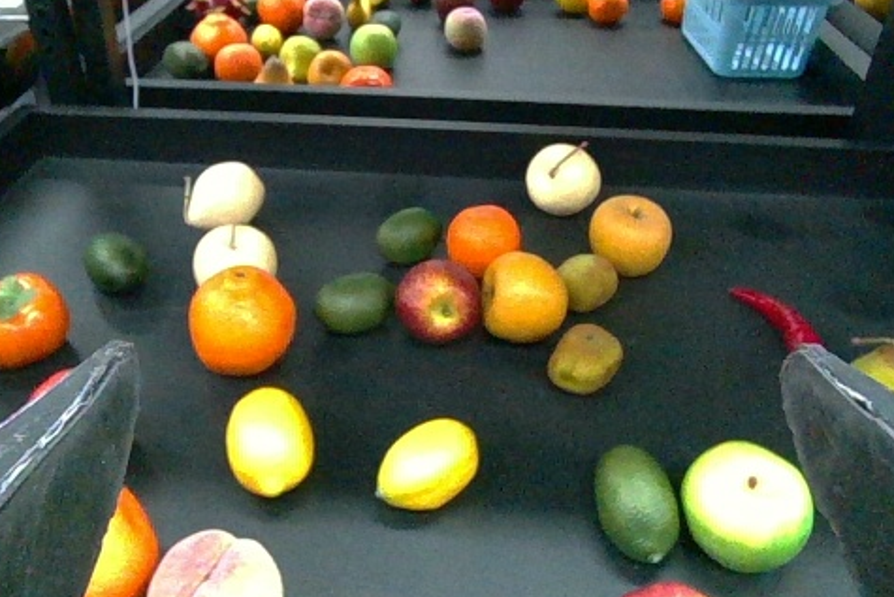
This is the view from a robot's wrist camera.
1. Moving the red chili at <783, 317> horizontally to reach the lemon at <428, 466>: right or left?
left
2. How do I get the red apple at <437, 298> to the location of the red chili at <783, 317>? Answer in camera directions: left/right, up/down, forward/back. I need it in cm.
33.8 cm right, 2.2 cm down, 2.0 cm forward
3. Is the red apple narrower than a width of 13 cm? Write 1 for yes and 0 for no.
1
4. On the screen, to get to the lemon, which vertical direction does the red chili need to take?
down
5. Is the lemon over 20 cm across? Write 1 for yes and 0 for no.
0
